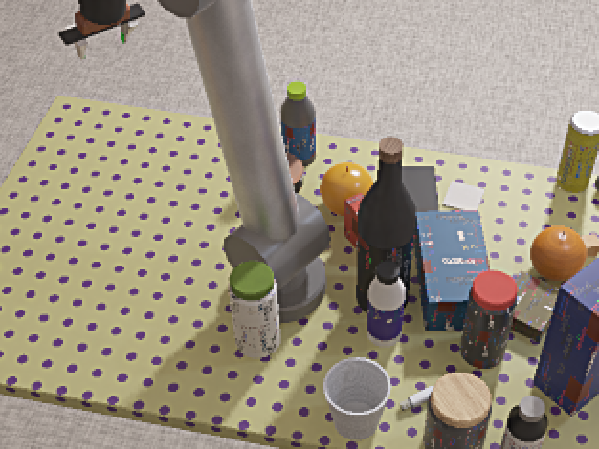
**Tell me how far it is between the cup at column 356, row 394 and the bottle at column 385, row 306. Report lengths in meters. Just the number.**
0.12

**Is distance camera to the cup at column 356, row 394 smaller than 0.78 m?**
No.

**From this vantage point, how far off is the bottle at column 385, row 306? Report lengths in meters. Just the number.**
1.27

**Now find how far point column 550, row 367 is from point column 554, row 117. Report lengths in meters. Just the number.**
1.54

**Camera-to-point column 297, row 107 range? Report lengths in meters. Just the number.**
1.50

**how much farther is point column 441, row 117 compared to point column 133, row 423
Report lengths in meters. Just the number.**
0.62

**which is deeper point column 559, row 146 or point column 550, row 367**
point column 559, row 146

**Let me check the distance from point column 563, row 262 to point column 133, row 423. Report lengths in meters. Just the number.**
1.06

